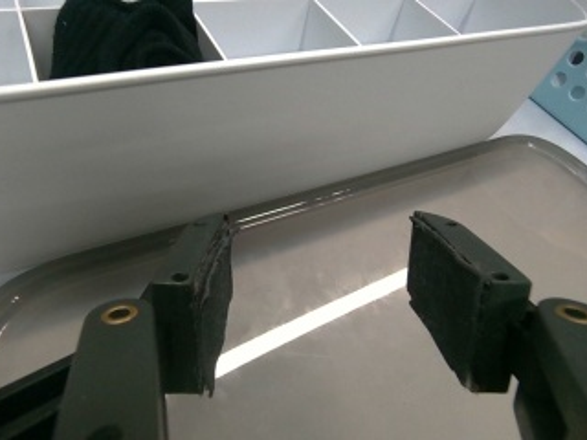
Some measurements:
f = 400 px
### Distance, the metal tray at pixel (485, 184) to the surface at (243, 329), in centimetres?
15.6cm

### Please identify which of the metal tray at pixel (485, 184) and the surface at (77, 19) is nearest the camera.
The surface at (77, 19)

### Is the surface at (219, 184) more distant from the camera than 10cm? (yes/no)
Yes

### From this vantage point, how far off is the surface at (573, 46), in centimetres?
25.6cm

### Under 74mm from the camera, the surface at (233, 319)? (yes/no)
No

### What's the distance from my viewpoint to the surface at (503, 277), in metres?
0.074m

